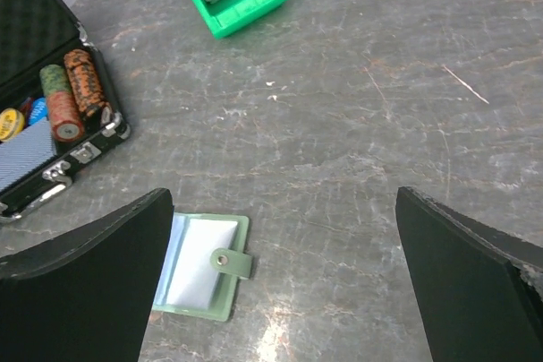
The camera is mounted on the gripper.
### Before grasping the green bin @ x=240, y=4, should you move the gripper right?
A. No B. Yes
A.

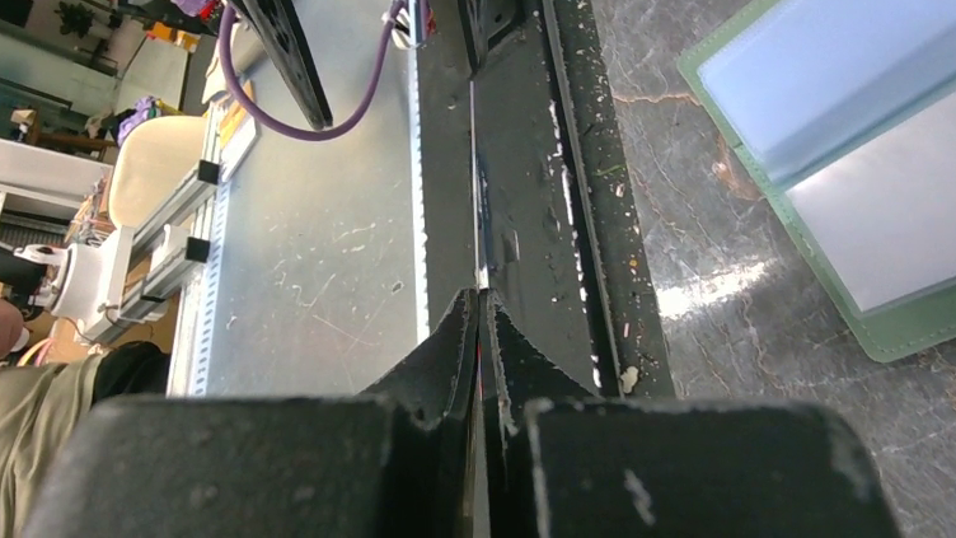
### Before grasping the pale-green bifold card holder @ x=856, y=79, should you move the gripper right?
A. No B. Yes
B.

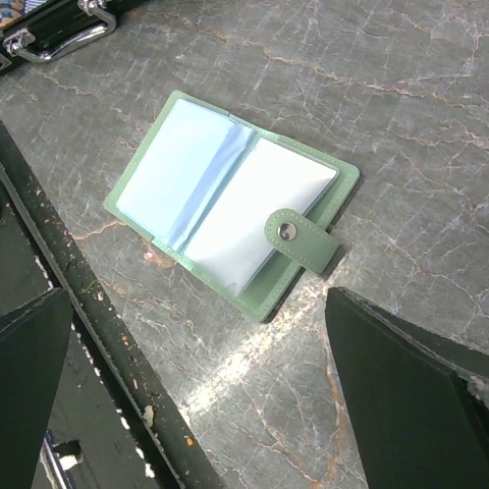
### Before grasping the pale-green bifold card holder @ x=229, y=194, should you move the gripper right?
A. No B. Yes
B.

